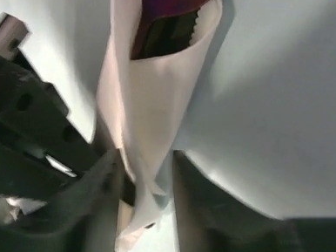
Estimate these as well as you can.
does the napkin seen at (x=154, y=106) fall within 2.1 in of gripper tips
Yes.
